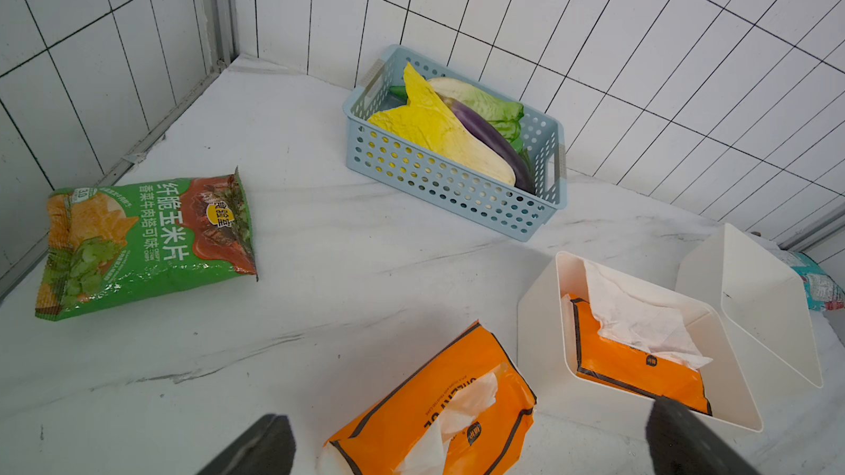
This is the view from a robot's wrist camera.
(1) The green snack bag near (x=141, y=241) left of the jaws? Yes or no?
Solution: yes
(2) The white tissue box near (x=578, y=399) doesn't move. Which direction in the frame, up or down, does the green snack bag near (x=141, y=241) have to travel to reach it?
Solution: down
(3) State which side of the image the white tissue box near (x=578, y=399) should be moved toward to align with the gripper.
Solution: left
